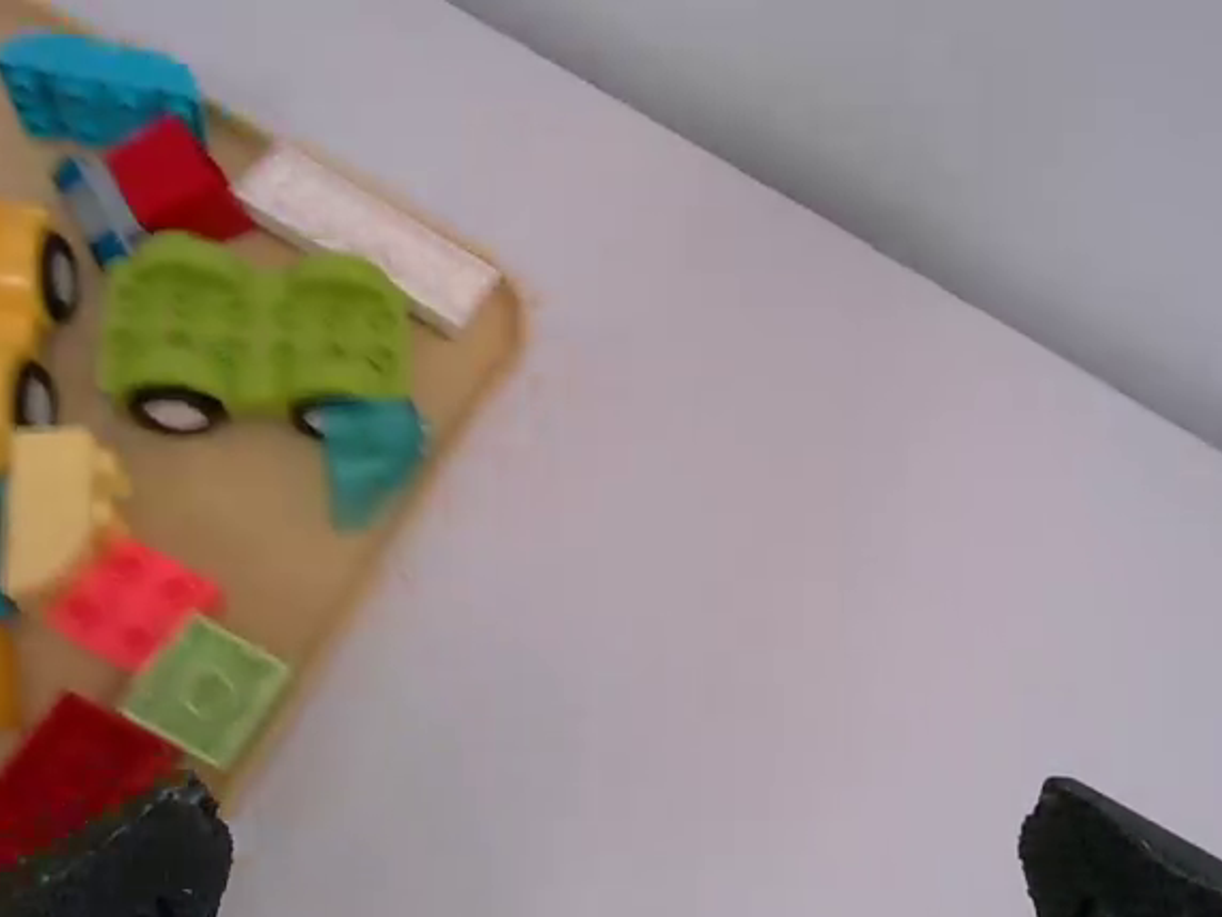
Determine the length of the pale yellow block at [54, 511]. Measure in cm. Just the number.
5

